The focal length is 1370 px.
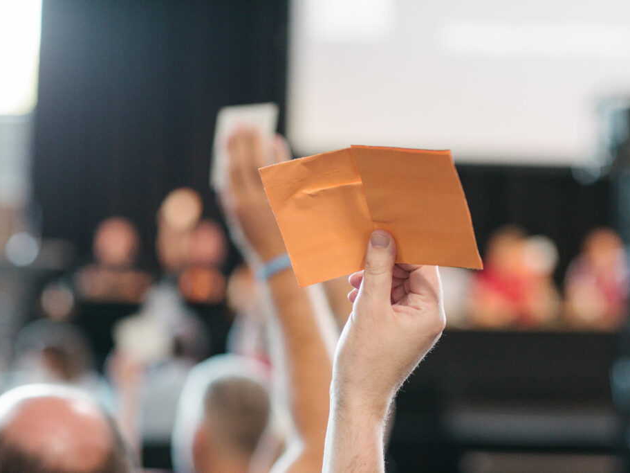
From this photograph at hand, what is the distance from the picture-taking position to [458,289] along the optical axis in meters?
8.76

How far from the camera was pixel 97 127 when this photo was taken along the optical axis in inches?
404

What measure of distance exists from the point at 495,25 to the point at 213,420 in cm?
676

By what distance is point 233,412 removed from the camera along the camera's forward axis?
2.47 meters

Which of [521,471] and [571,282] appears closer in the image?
[521,471]

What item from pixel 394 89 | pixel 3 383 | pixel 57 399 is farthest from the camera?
pixel 394 89

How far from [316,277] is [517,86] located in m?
7.92

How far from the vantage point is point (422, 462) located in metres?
7.39

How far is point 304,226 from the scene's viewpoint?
1.06m

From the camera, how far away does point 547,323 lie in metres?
8.77

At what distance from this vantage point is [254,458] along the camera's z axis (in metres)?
2.45

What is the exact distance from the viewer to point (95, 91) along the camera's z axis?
10.3m

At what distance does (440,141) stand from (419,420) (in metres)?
2.13

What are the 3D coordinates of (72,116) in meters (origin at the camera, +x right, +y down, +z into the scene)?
(-1.82, -0.90, 10.27)

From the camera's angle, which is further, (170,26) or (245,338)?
(170,26)

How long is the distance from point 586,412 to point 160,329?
282 cm

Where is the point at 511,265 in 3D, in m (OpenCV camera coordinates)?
(1.30, 0.19, 9.04)

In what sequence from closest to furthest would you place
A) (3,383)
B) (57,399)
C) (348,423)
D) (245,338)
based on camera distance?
(348,423)
(57,399)
(245,338)
(3,383)

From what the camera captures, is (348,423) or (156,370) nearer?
(348,423)

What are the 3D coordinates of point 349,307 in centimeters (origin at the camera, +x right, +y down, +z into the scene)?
(5, 10, 184)

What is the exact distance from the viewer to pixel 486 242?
9.92 metres

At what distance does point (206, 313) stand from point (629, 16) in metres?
3.45

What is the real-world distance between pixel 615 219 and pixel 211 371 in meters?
7.25
